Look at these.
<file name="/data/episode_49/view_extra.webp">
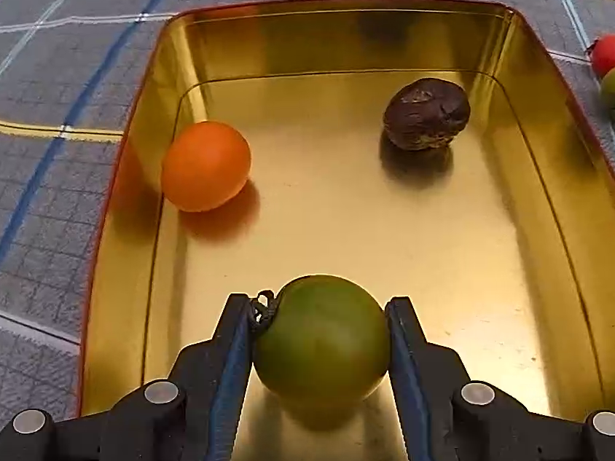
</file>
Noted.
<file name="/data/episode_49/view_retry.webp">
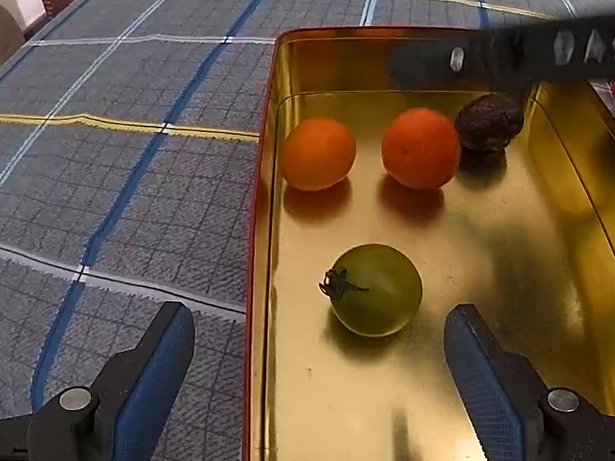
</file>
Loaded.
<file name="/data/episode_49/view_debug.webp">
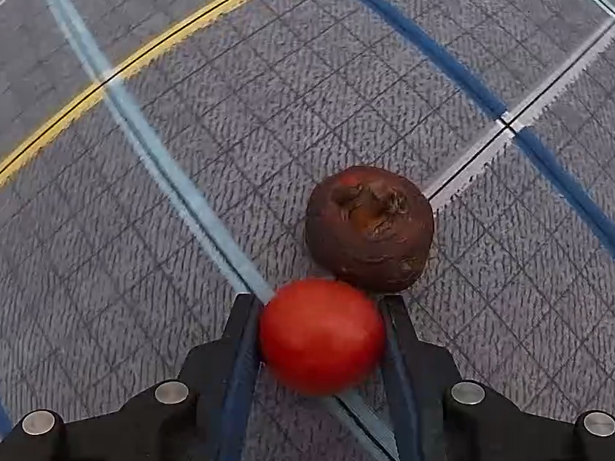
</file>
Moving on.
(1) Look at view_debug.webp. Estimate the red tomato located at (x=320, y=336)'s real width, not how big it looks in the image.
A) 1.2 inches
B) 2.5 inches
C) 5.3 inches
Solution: A) 1.2 inches
